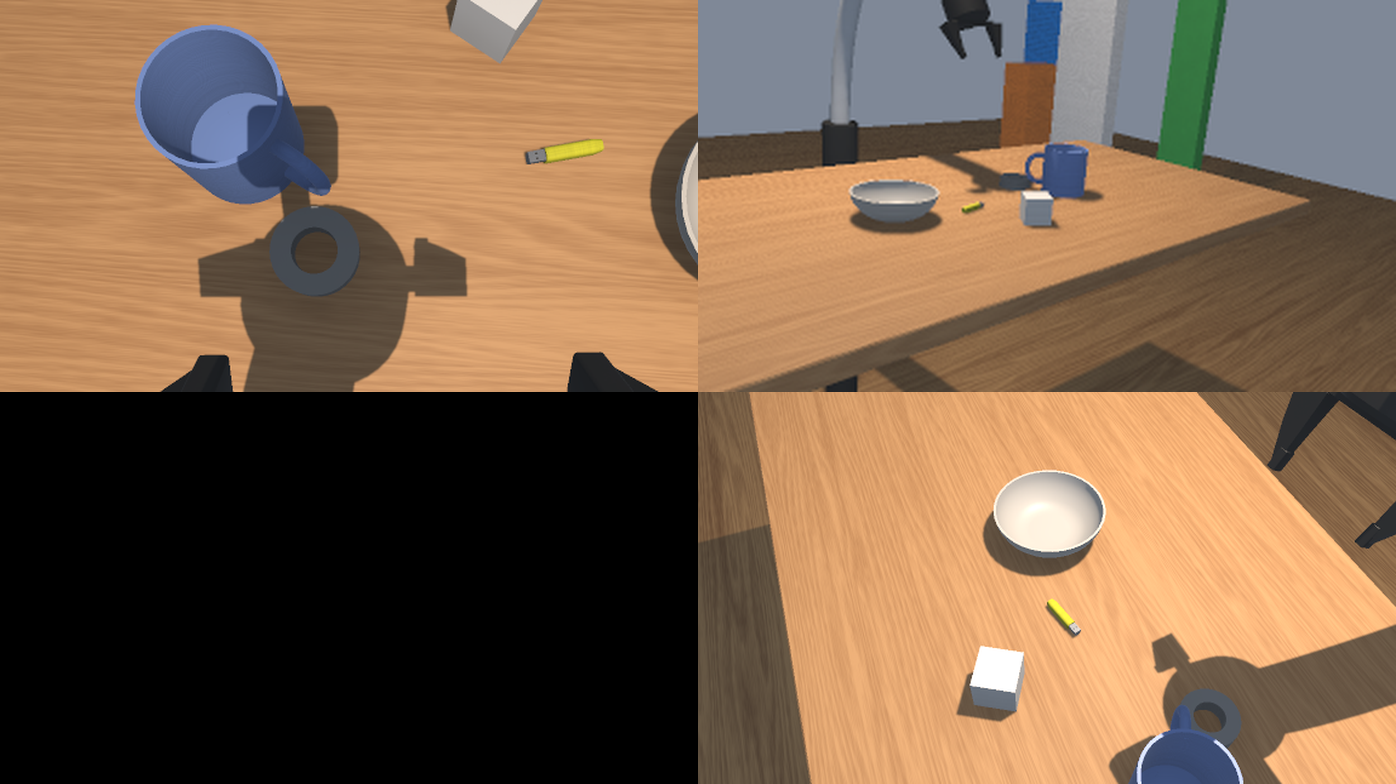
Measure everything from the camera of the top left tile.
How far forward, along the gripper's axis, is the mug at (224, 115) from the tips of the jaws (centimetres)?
Approx. 29.2 centimetres.

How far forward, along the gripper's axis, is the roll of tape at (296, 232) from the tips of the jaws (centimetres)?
Approx. 23.3 centimetres.

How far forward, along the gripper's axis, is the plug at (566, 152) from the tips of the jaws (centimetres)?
Approx. 26.2 centimetres.

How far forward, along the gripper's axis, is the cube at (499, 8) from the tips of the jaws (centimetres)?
Approx. 27.6 centimetres.

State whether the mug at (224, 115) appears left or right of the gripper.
Left.

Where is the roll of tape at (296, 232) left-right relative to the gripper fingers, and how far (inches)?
Left 2.1 inches.

